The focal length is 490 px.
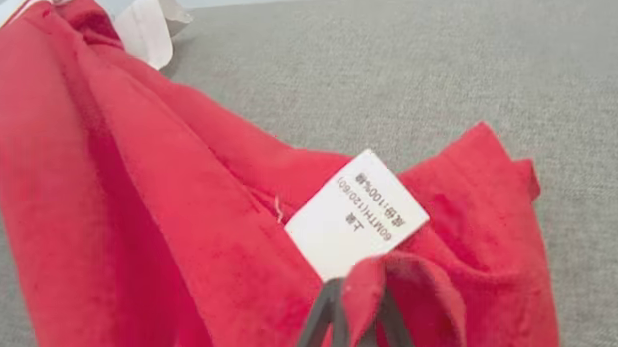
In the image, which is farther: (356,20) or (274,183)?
(356,20)

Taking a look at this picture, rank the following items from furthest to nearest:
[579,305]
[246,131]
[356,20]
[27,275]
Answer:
1. [356,20]
2. [246,131]
3. [27,275]
4. [579,305]

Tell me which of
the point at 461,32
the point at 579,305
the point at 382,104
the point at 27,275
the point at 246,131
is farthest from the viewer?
the point at 461,32

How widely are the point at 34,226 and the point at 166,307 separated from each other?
0.172 ft

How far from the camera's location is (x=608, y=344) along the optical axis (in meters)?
0.12

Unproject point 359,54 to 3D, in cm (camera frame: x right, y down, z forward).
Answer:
(2.8, -6.3, 28.1)

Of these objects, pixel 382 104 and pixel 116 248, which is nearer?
pixel 116 248

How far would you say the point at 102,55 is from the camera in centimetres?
24.9

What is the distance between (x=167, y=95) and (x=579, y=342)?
0.19 meters

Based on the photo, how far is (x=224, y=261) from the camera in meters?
0.14

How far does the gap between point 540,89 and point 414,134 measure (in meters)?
0.06

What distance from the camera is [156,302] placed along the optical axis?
0.16 m

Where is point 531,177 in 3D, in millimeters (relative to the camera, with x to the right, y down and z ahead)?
(75, 1, 161)

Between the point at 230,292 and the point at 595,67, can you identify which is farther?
the point at 595,67

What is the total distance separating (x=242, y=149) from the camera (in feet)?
0.64

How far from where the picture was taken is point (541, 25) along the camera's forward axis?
0.27 metres

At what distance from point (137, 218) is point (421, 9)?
228 millimetres

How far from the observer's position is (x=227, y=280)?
13.7cm

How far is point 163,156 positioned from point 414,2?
0.747ft

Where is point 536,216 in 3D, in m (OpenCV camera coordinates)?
(0.076, 0.013, 0.157)

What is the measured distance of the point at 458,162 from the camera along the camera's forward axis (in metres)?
0.16

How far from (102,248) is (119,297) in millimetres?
19

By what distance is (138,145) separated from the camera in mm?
184
